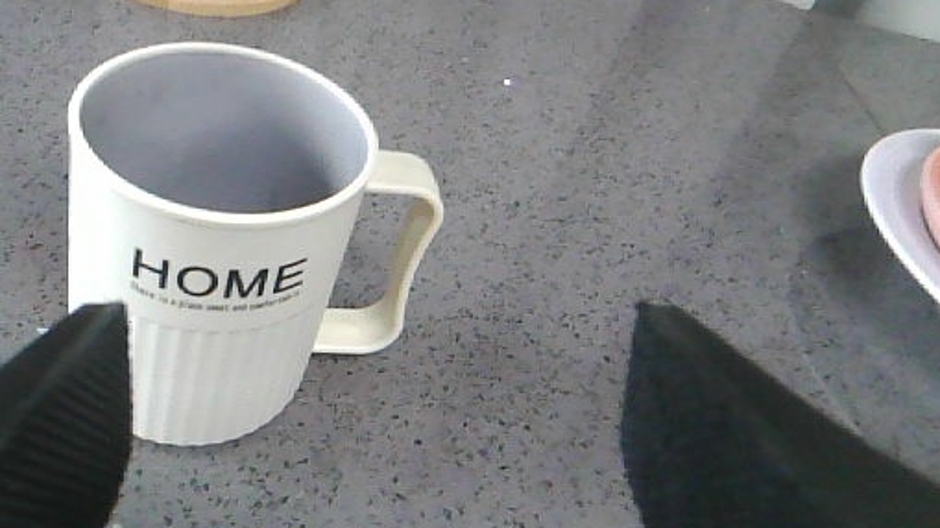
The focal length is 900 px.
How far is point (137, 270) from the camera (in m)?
0.225
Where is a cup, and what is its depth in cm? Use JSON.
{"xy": [220, 264], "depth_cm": 22.2}
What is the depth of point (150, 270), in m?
0.224
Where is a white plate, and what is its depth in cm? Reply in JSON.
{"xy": [911, 209], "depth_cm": 41.6}
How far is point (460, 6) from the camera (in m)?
0.551
